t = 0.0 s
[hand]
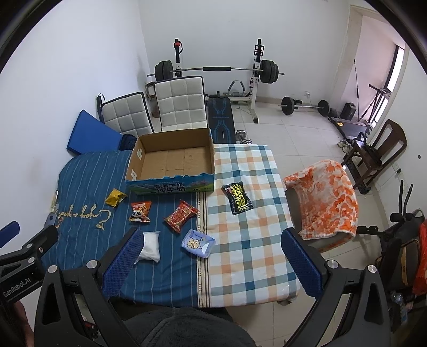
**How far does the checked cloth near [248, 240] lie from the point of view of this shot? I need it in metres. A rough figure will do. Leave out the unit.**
0.54

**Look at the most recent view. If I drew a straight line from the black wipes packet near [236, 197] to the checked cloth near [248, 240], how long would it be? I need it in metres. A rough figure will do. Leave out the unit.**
0.17

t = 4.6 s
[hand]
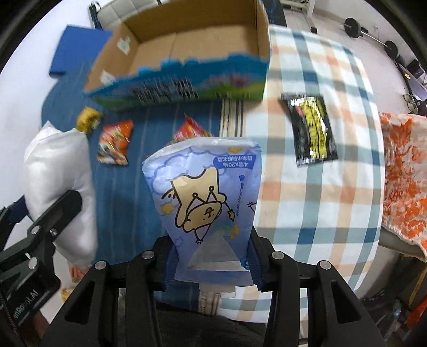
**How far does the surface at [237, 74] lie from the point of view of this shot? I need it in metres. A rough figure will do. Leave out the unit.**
0.20

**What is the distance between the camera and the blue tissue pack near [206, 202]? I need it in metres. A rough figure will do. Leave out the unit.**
0.08

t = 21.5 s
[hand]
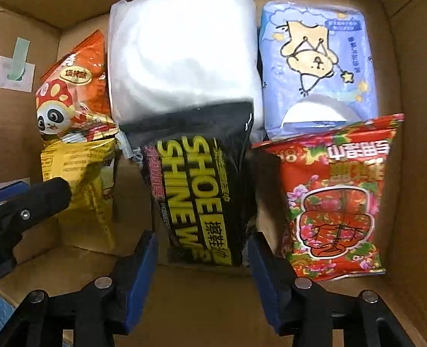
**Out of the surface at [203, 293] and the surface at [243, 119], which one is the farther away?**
surface at [203, 293]

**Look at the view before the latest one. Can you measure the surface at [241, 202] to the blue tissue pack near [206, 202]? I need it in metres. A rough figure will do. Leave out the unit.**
0.02

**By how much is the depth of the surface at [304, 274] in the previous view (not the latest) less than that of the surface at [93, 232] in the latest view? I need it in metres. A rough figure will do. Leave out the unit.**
0.14

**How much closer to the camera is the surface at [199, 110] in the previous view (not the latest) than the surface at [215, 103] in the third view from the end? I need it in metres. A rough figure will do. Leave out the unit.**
1.65

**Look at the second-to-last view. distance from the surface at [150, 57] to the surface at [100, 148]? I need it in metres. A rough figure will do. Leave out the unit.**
0.28

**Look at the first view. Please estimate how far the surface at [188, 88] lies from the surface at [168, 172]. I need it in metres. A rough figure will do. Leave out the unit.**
0.81

